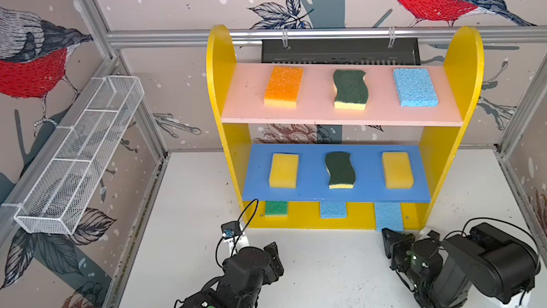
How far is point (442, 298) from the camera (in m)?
0.739
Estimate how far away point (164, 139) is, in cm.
124.1
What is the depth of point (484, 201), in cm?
109.5
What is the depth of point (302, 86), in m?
0.785
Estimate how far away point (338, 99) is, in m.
0.737
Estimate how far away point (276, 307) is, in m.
0.888
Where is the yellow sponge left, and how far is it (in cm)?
(283, 172), 95.3 cm
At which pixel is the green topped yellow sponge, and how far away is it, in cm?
(273, 208), 104.0 cm
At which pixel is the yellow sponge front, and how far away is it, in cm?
(399, 174), 95.0 cm
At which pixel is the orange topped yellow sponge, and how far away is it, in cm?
(284, 83), 76.8 cm
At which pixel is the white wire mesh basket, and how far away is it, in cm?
(61, 196), 72.1 cm
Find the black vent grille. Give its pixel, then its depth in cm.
(339, 52), 93.8 cm
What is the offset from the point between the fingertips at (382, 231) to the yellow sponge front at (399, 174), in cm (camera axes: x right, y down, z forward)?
3.3, -15.7, -5.4
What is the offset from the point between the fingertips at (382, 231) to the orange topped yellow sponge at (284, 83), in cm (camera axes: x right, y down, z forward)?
-25.5, -34.8, -23.5
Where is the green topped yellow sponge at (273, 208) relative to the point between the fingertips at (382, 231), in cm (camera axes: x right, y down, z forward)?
-30.8, -6.1, 3.7
